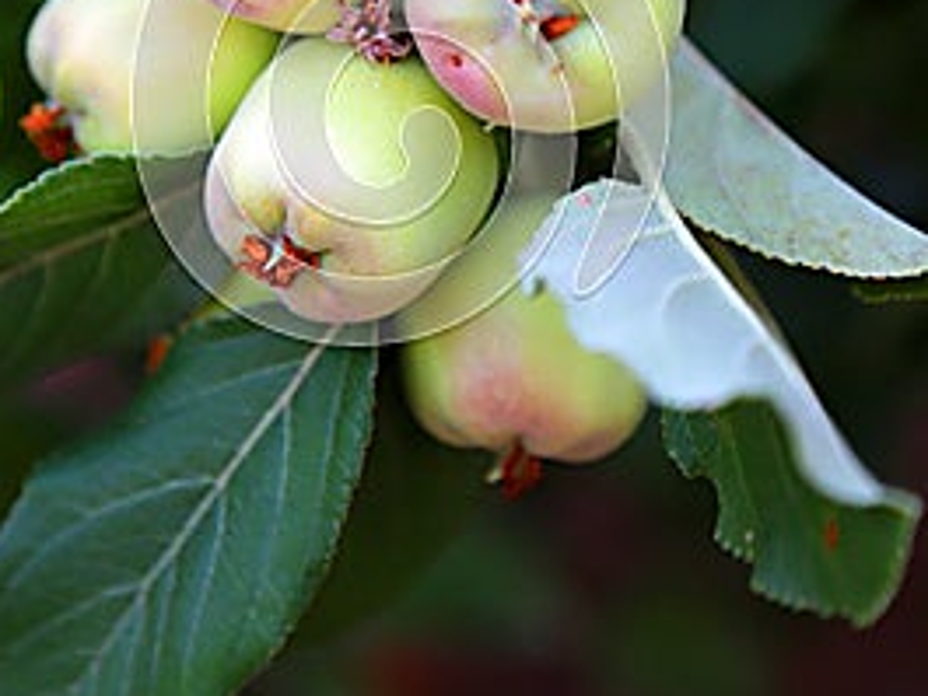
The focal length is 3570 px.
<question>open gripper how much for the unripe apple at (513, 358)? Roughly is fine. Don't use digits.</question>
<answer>thirty-one millimetres</answer>
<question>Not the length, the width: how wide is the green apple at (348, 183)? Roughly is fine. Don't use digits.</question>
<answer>thirty-seven millimetres</answer>
